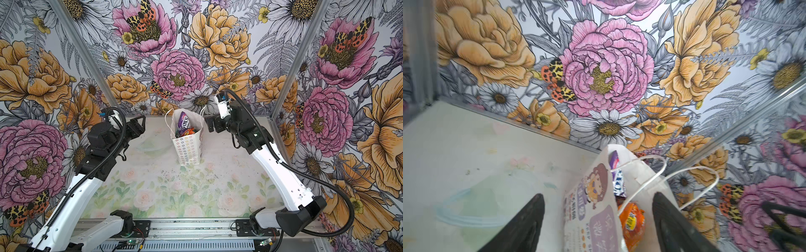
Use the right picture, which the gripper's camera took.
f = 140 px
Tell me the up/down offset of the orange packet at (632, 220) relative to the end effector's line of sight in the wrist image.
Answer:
217 mm down
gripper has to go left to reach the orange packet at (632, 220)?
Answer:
no
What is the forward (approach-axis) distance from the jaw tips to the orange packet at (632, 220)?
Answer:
116 mm
